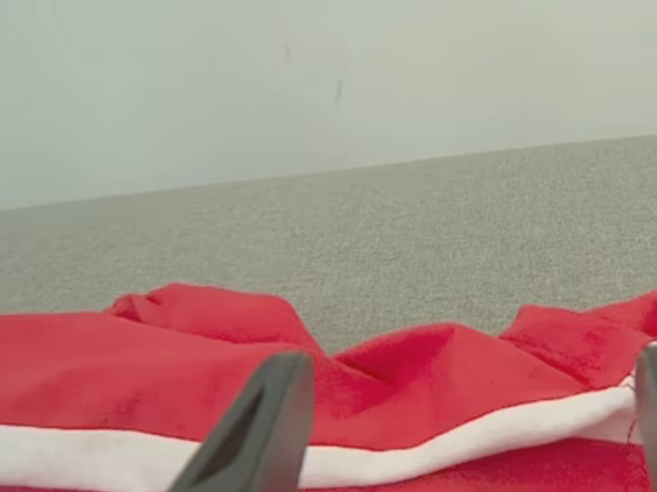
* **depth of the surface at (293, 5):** 66 cm
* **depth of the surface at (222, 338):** 26 cm
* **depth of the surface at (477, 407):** 19 cm
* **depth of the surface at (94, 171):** 76 cm
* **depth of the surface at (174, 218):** 47 cm
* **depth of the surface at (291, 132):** 71 cm
